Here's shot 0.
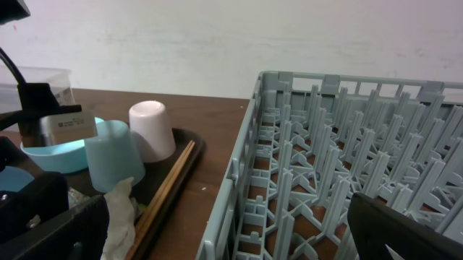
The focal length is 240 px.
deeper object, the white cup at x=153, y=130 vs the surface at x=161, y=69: The surface at x=161, y=69
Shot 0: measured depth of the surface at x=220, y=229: 17.2 cm
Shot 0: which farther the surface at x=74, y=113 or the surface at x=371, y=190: The surface at x=371, y=190
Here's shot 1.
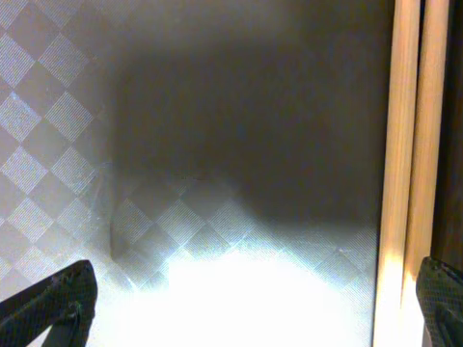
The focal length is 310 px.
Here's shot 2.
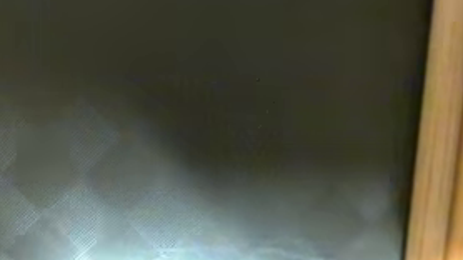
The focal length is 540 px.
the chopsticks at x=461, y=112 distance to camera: 12.3 cm
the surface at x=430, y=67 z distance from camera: 12.0 cm
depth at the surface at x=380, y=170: 12.3 cm
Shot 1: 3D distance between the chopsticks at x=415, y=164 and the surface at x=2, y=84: 13.8 cm
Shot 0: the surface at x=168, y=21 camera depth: 55.8 cm
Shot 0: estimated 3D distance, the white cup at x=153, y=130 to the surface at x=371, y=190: 31.3 cm
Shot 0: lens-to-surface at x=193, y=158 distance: 38.7 cm
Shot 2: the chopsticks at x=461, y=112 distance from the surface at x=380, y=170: 2.1 cm
